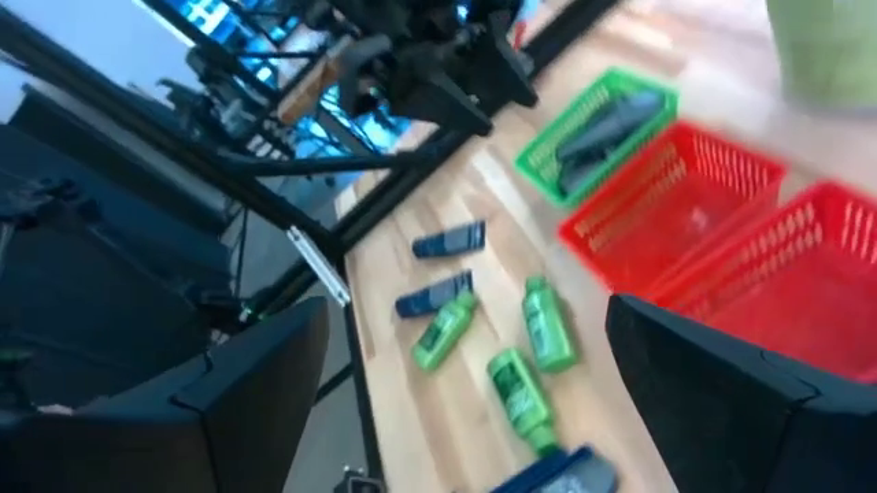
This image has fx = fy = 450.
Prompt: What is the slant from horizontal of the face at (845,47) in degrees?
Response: 89 deg.

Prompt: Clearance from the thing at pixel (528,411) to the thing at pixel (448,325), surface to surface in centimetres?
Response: 7.5 centimetres.

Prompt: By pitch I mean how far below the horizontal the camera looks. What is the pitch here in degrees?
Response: 38 deg.

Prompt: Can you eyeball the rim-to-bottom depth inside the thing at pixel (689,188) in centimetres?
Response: 5.5 centimetres.

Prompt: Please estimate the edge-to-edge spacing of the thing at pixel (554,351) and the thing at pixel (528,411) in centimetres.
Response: 1.0 centimetres.

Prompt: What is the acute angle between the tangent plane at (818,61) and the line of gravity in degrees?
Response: 1 deg.

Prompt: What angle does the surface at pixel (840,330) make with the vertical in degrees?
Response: 89 deg.

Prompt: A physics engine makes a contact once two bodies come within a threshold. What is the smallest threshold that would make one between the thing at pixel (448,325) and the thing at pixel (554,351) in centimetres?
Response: 7.8 centimetres.

